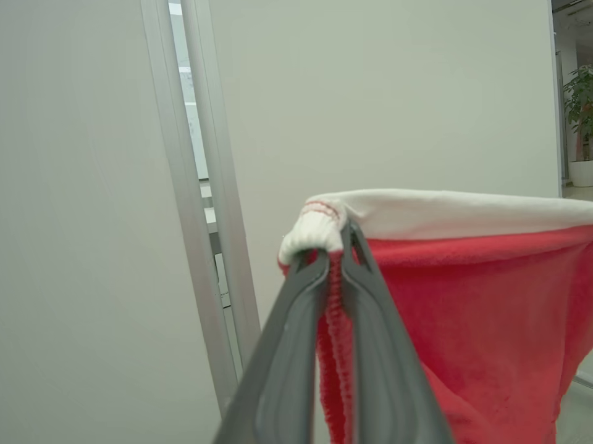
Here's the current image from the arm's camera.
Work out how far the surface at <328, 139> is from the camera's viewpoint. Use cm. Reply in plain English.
Relative to the camera, the surface at <328, 139> sits at a depth of 47.4cm.
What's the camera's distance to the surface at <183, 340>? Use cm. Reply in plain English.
The distance between the lens and the surface at <183, 340> is 41.7cm.
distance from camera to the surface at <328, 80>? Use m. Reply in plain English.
The surface at <328, 80> lies at roughly 0.465m from the camera.
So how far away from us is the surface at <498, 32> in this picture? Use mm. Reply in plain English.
The distance from the camera to the surface at <498, 32> is 612mm.
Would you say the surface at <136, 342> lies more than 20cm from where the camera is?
Yes
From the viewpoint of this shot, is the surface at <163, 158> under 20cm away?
No
